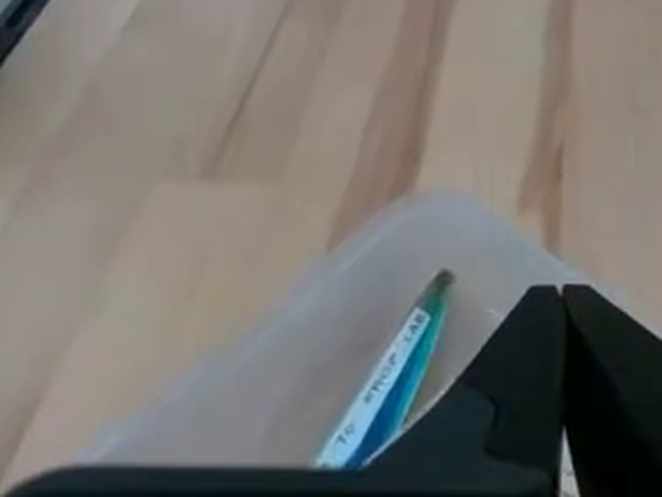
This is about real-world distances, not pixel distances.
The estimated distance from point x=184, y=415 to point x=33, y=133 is 14.0 centimetres.
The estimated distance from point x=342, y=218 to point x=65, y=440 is 9.7 centimetres.
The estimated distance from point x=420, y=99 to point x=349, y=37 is 4.7 centimetres.
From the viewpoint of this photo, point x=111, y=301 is 24.5 centimetres away.
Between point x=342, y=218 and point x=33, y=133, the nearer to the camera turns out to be point x=342, y=218.
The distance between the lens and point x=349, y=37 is 29.1 centimetres.
